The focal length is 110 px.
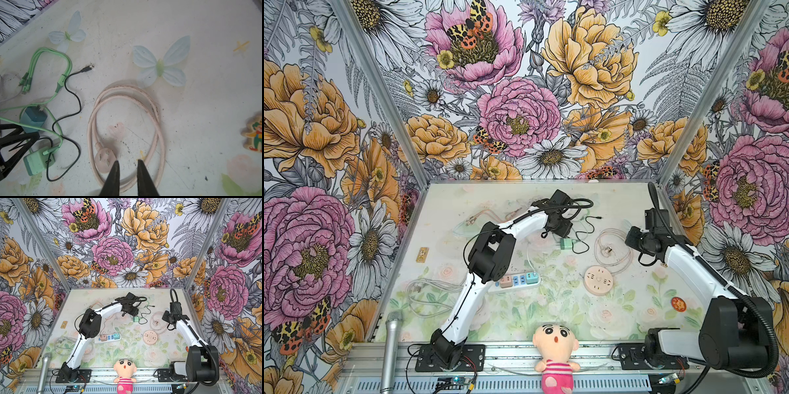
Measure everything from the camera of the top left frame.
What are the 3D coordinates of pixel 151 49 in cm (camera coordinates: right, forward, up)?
(3.9, 21.6, 8.7)

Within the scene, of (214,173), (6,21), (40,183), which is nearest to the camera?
(214,173)

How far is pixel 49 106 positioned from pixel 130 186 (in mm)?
243

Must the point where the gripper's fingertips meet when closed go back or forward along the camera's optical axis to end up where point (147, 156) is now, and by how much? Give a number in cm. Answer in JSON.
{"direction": "forward", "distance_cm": 9.0}

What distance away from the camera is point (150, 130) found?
193mm

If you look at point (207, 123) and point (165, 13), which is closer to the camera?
point (207, 123)

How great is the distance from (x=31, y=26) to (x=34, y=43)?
56 mm

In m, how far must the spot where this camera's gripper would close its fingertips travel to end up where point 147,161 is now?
0.103

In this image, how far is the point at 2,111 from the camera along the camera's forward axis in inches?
11.76

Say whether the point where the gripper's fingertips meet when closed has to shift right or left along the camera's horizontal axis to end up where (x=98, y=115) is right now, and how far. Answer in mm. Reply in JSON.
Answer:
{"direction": "left", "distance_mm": 64}

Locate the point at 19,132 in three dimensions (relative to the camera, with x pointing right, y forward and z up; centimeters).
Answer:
(-25.6, 24.2, -7.4)

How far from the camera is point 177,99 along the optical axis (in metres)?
0.190

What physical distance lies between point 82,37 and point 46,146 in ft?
0.822

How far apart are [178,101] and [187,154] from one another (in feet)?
0.263

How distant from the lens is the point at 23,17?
1.135 feet

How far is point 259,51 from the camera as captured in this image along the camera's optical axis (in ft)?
0.569

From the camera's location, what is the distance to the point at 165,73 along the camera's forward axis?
0.203m

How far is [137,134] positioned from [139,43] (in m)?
0.166

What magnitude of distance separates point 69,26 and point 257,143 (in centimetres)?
41.8

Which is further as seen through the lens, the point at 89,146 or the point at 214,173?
the point at 89,146

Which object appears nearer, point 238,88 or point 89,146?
point 238,88

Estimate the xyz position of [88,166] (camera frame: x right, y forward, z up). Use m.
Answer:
(-0.085, 0.211, -0.128)

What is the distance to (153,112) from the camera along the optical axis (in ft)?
0.647

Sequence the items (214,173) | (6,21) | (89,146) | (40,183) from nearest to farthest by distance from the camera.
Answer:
(214,173), (89,146), (40,183), (6,21)

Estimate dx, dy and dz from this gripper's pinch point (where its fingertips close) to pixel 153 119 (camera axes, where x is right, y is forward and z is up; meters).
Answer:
(0.040, 0.090, 0.021)

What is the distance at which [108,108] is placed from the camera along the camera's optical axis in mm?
220

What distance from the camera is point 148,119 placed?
0.646 feet
